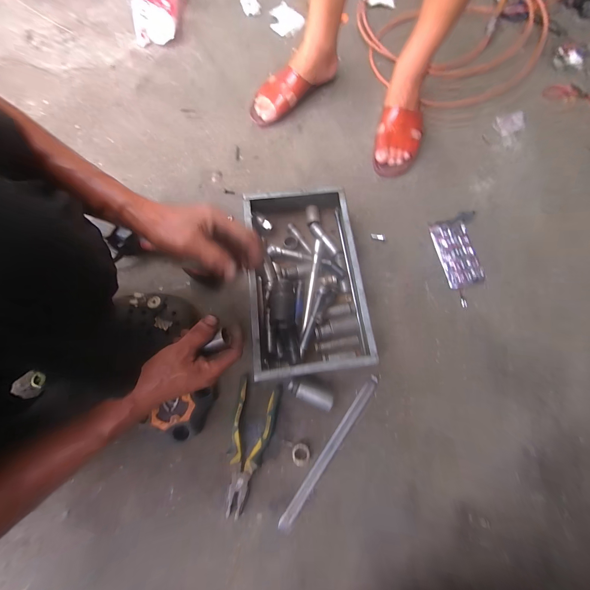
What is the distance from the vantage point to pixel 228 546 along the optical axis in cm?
39.4

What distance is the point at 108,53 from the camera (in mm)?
738

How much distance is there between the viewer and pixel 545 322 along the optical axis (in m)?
0.515

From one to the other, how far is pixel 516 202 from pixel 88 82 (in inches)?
44.24

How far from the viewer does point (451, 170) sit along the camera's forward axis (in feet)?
2.024

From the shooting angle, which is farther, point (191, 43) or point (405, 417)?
point (191, 43)

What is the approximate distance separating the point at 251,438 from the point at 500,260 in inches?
23.73

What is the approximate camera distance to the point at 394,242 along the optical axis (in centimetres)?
56.0

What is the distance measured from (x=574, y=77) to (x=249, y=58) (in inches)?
34.10

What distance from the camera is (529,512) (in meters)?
0.400

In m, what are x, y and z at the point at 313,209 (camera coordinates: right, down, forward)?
(0.039, -0.176, 0.538)

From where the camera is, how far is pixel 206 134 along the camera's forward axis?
660 millimetres

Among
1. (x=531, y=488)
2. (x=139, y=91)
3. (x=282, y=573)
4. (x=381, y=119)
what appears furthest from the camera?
(x=139, y=91)

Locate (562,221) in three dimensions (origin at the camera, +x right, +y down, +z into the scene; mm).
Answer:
(573, -159, 561)

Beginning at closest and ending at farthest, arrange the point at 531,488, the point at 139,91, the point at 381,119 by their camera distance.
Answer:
the point at 531,488, the point at 381,119, the point at 139,91

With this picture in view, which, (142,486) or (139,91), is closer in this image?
(142,486)

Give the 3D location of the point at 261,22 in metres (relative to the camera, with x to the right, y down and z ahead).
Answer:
(-0.101, -0.817, 0.785)

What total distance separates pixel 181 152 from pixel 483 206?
71.5 cm

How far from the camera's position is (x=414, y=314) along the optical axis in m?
0.516

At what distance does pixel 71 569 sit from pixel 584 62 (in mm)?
1547

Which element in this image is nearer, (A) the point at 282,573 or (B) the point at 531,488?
(A) the point at 282,573

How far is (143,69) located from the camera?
721mm

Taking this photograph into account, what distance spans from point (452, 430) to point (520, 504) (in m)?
0.130
